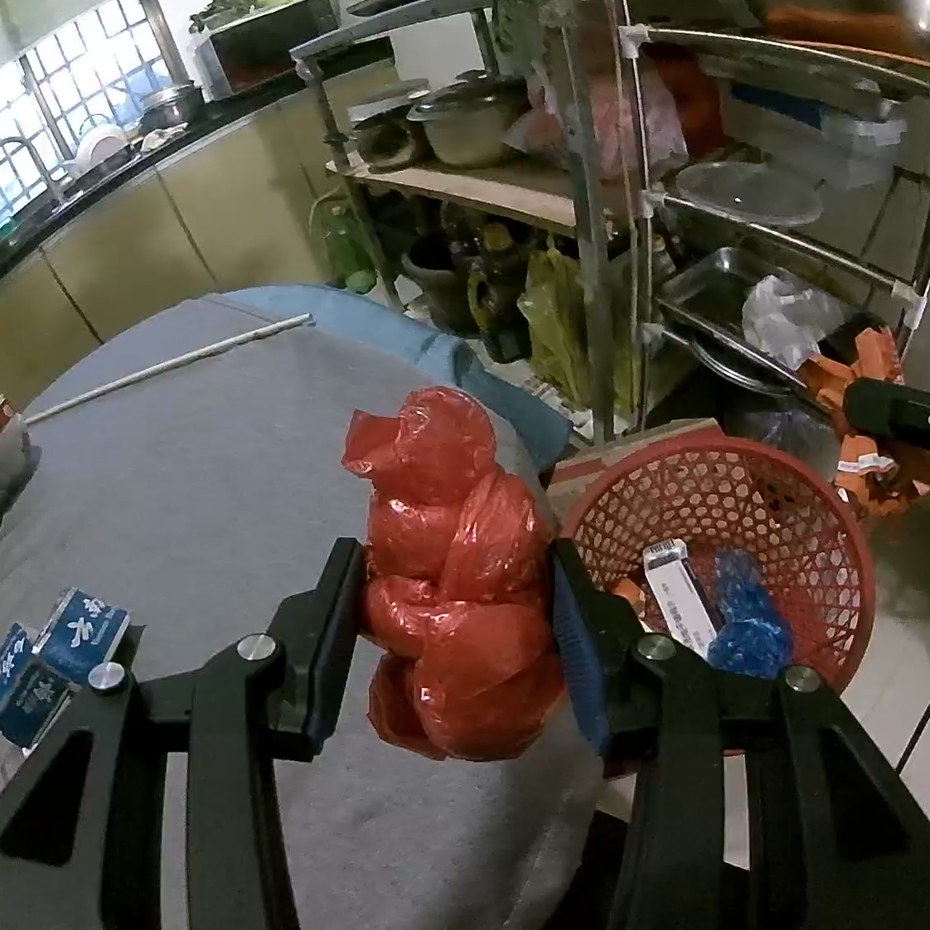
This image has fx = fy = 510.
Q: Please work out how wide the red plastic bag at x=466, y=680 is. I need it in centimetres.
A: Roughly 4 centimetres
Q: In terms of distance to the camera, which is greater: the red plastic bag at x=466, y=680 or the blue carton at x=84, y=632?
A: The blue carton
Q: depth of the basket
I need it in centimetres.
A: Roughly 39 centimetres
